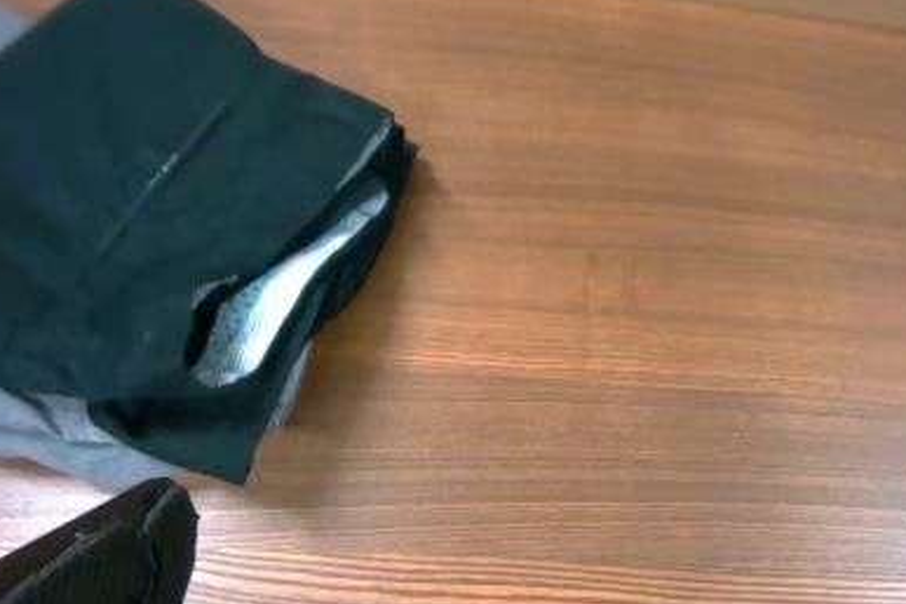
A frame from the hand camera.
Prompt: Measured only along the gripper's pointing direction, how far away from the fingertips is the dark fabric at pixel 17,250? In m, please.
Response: Approx. 0.292 meters.

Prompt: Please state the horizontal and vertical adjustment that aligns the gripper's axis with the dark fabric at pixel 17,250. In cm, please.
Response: 29.4 centimeters left and 10.6 centimeters down.

